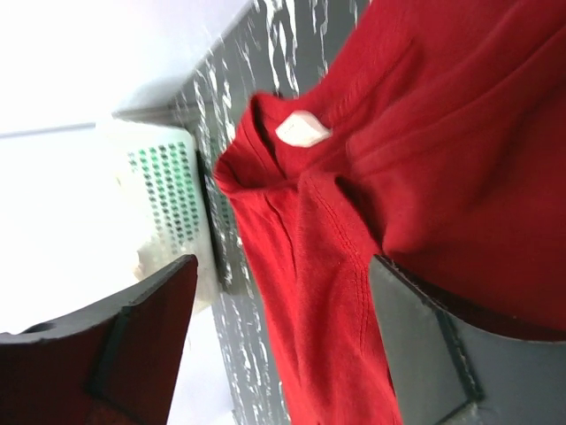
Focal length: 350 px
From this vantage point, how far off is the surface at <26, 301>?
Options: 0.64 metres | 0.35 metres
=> 0.64 metres
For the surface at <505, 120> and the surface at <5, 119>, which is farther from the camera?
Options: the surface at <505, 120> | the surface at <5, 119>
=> the surface at <5, 119>
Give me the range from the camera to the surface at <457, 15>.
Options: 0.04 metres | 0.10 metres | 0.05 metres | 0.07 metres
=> 0.10 metres
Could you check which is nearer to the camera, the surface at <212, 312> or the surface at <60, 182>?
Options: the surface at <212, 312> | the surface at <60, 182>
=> the surface at <60, 182>
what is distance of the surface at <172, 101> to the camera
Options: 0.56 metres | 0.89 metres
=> 0.56 metres
